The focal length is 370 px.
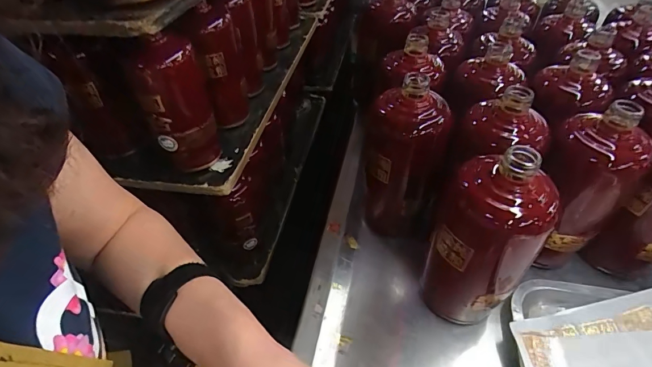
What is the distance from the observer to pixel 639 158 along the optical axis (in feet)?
1.045

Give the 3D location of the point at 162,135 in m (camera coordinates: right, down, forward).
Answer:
(-0.196, -0.058, 0.443)

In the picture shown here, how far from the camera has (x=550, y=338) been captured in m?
0.353

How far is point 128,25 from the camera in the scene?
328 millimetres

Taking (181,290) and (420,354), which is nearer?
(181,290)

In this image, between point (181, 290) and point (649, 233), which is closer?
point (181, 290)

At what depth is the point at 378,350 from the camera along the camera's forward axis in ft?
1.161

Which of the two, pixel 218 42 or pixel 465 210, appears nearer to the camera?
pixel 465 210

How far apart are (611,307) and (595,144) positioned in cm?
16.8

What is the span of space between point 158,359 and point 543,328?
35.3 centimetres

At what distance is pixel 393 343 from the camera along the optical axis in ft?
1.179

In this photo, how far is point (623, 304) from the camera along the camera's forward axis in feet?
1.199

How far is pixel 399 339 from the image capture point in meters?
0.362

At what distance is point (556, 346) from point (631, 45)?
0.445 m

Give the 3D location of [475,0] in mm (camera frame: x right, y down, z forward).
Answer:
(250, -308, 619)

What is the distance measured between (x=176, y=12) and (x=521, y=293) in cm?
44.8

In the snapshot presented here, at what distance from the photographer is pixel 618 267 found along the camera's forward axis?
41.5cm

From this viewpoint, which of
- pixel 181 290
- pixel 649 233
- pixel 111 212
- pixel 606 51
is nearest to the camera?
pixel 181 290

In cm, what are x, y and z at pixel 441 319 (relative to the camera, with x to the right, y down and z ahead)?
(11.8, 13.8, 37.5)

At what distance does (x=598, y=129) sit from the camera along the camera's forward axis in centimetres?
33.5

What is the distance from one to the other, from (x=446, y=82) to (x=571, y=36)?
255mm

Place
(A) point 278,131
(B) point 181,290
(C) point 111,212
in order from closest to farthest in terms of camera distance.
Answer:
(B) point 181,290
(C) point 111,212
(A) point 278,131

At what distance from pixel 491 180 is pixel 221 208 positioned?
38.5 cm
